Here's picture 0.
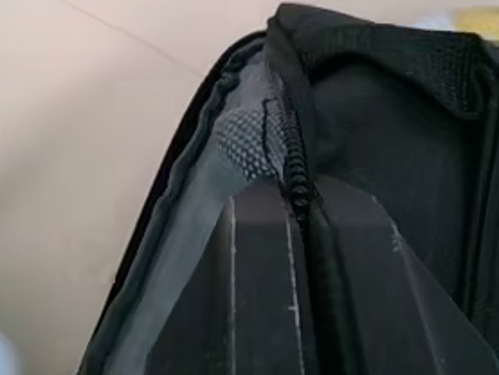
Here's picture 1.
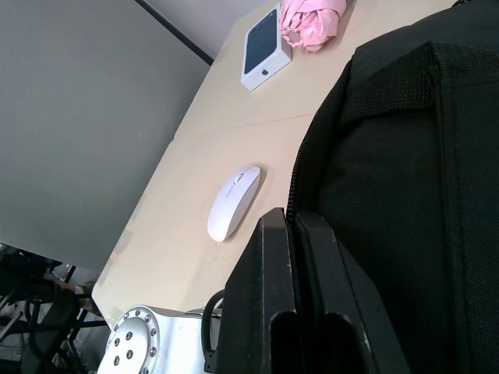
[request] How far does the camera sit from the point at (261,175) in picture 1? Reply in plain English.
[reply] The depth at the point at (261,175) in picture 1 is 40.2 cm.
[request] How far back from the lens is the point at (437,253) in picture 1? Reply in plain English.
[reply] As far as I can tell, the point at (437,253) in picture 1 is 8.4 cm from the camera.
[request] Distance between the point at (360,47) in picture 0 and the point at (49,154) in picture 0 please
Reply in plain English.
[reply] The distance separating the point at (360,47) in picture 0 and the point at (49,154) in picture 0 is roughly 21.5 cm.
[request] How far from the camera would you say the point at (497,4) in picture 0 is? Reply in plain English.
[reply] The estimated depth of the point at (497,4) in picture 0 from the camera is 38.8 cm.
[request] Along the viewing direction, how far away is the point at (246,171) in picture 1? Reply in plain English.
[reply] In camera coordinates, the point at (246,171) in picture 1 has a depth of 41.3 cm.
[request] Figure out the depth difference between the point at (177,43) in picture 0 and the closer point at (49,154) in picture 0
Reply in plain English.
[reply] The depth gap between the point at (49,154) in picture 0 and the farther point at (177,43) in picture 0 is 4.8 cm.
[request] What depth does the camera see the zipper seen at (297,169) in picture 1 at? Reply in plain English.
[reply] In camera coordinates, the zipper seen at (297,169) in picture 1 has a depth of 10.5 cm.
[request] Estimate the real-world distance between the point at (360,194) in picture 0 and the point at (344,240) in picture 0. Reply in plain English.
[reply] The distance from the point at (360,194) in picture 0 to the point at (344,240) in picture 0 is 1.3 cm.
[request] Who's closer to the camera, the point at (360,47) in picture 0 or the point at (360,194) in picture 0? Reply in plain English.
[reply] Out of the point at (360,47) in picture 0 and the point at (360,194) in picture 0, closest to the camera is the point at (360,194) in picture 0.
